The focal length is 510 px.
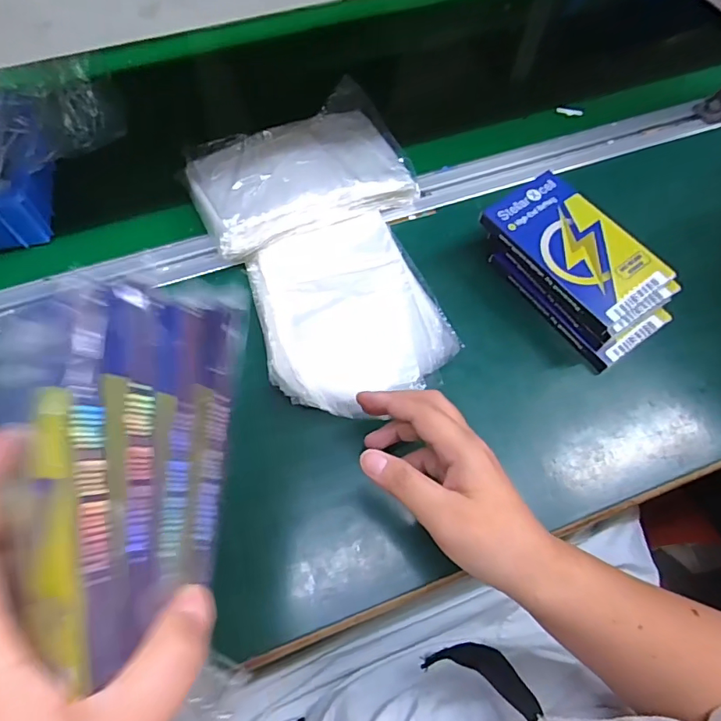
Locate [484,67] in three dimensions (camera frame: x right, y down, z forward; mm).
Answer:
(218, -517, 893)

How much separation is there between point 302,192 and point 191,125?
510 millimetres

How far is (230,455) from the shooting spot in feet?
1.403

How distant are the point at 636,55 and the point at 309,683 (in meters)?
0.832

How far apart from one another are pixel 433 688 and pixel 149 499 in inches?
11.05

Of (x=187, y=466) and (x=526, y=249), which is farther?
(x=526, y=249)

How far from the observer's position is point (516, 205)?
417mm

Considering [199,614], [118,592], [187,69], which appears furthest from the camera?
[187,69]

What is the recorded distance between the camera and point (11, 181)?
40.0 centimetres

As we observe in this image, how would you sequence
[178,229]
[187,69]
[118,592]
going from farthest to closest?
[187,69], [178,229], [118,592]

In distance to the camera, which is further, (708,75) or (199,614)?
(708,75)

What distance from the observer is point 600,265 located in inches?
15.34

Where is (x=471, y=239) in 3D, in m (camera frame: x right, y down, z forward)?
(0.103, -0.112, 0.467)

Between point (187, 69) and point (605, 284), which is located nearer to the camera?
point (605, 284)

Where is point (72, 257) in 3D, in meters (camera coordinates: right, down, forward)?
(-0.261, -0.093, 0.459)

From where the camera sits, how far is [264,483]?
42.1cm

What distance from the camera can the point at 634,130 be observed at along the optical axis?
0.542m

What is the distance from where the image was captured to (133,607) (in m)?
0.168

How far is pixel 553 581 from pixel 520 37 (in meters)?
0.852

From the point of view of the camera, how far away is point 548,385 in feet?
1.346

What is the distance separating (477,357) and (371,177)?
185mm

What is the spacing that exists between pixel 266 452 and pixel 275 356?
93 mm

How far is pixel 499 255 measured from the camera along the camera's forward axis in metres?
0.444
